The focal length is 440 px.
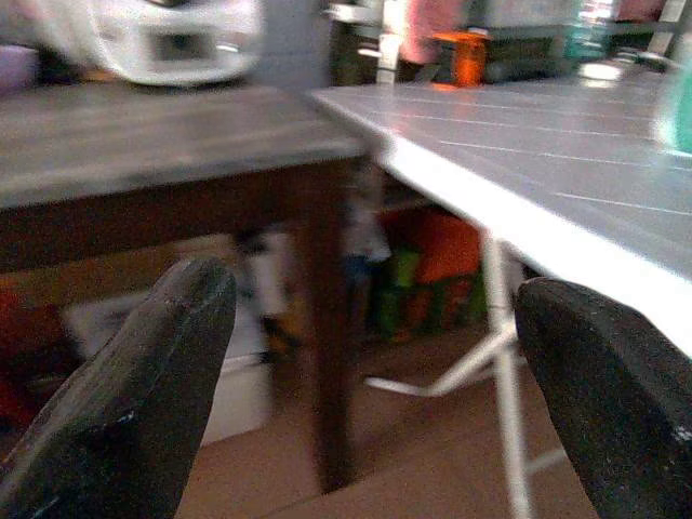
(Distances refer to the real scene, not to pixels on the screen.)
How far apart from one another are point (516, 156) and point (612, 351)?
1.396ft

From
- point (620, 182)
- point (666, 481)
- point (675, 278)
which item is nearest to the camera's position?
point (666, 481)

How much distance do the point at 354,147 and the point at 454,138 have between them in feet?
0.39

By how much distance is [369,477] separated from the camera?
922 mm

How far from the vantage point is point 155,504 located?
6.6 centimetres

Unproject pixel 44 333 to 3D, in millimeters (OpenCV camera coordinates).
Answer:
(-684, 167, 967)

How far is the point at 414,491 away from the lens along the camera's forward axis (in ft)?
2.94

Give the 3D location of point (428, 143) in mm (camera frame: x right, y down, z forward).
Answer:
(86, -129, 491)

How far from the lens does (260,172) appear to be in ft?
1.56

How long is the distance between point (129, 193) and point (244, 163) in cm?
11.8

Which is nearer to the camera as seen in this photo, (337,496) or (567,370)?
(567,370)

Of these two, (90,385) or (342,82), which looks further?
(342,82)

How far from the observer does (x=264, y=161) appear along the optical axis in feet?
1.56

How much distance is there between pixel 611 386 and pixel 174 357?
6.9cm

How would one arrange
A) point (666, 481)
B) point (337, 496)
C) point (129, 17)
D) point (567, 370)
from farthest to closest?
point (337, 496) → point (129, 17) → point (567, 370) → point (666, 481)

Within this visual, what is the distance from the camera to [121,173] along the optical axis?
1.408 feet

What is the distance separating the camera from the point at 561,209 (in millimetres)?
343

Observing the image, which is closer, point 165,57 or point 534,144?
point 534,144

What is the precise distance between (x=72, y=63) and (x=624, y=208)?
99.8 centimetres

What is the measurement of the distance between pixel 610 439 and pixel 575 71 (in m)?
1.05

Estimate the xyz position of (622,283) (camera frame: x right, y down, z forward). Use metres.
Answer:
(0.174, 0.016, 0.282)

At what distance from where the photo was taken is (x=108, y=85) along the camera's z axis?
0.84 m

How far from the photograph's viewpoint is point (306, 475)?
3.018 feet
